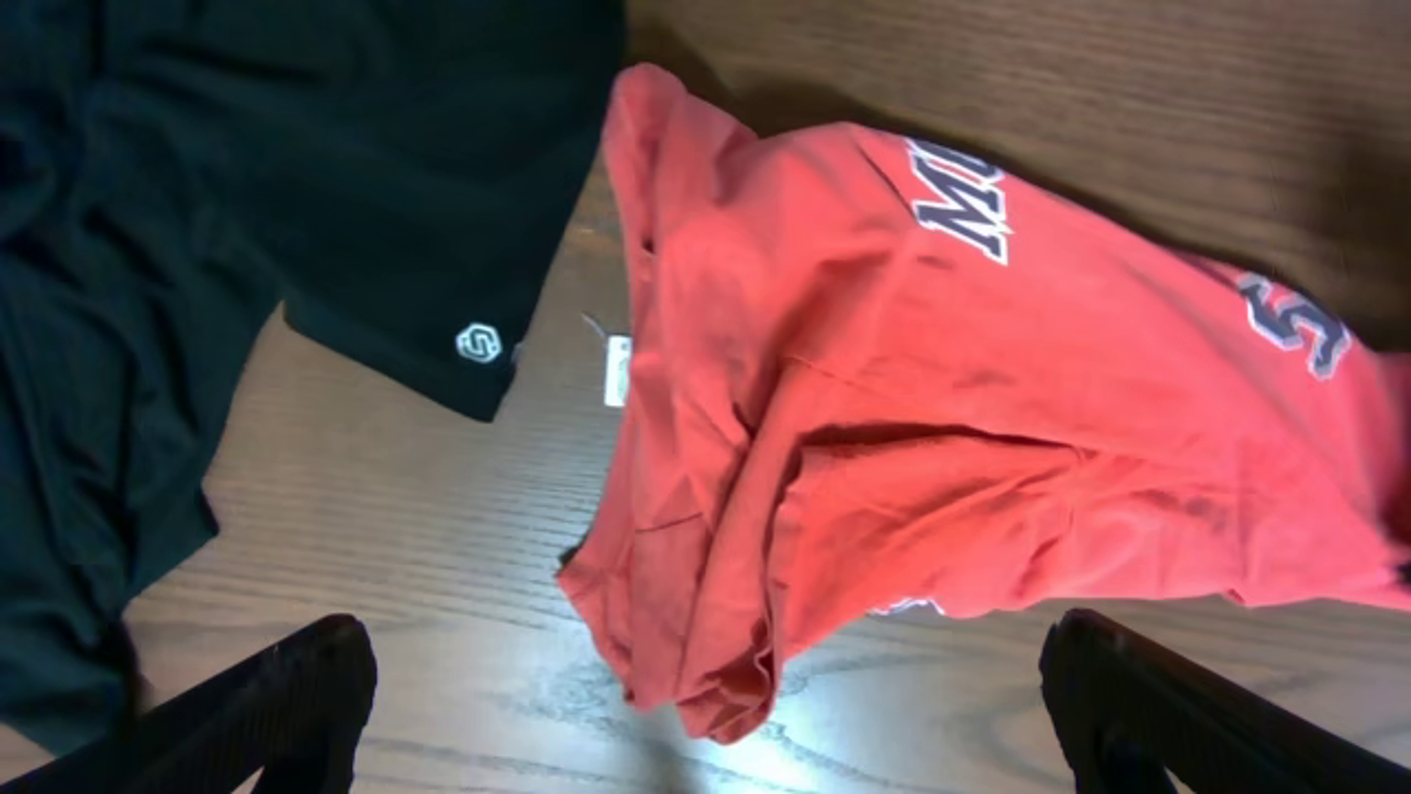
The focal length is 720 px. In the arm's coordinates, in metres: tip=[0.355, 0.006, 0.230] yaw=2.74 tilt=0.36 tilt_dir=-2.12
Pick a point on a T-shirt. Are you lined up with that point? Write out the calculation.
T-shirt: at (316, 153)
Spot straight below the gripper: (681, 431)
Gap right in the picture: about -0.154 m
Gap up in the picture: about 0.113 m
Picture right, in the arm's axes = (cos(yaw), sin(yaw)) = (cos(2.74), sin(2.74)) = (-0.920, 0.391)
Picture up, in the arm's axes = (-sin(yaw), cos(yaw)) = (-0.391, -0.920)
Move = gap right * picture right + gap up * picture up = -0.154 * (-0.920, 0.391) + 0.113 * (-0.391, -0.920) = (0.097, -0.164) m
Goal = tip + move = (0.355, 0.006) + (0.097, -0.164) = (0.452, -0.158) m
Distance to move = sqrt(0.097^2 + (-0.164)^2) = 0.191 m
Lined up (within 0.02 m)? 0.191 >= 0.02, so no
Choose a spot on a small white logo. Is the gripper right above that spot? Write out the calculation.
Small white logo: at (477, 340)
Spot straight below the gripper: (681, 431)
Gap right in the picture: about -0.091 m
Gap up in the picture: about 0.034 m
Picture right, in the arm's axes = (cos(yaw), sin(yaw)) = (cos(2.74), sin(2.74)) = (-0.920, 0.391)
Picture up, in the arm's axes = (-sin(yaw), cos(yaw)) = (-0.391, -0.920)
Move = gap right * picture right + gap up * picture up = -0.091 * (-0.920, 0.391) + 0.034 * (-0.391, -0.920) = (0.070, -0.067) m
Goal = tip + move = (0.355, 0.006) + (0.070, -0.067) = (0.425, -0.061) m
Distance to move = sqrt(0.070^2 + (-0.067)^2) = 0.097 m
Lined up (within 0.02 m)? 0.097 >= 0.02, so no
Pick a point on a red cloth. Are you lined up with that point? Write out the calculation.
Red cloth: at (977, 409)
Spot straight below the gripper: (681, 431)
Gap right in the picture: about 0.128 m
Gap up in the picture: about 0.009 m
Picture right, in the arm's axes = (cos(yaw), sin(yaw)) = (cos(2.74), sin(2.74)) = (-0.920, 0.391)
Picture up, in the arm's axes = (-sin(yaw), cos(yaw)) = (-0.391, -0.920)
Move = gap right * picture right + gap up * picture up = 0.128 * (-0.920, 0.391) + 0.009 * (-0.391, -0.920) = (-0.121, 0.042) m
Goal = tip + move = (0.355, 0.006) + (-0.121, 0.042) = (0.234, 0.048) m
Distance to move = sqrt((-0.121)^2 + 0.042^2) = 0.128 m
Lined up (within 0.02 m)? 0.128 >= 0.02, so no
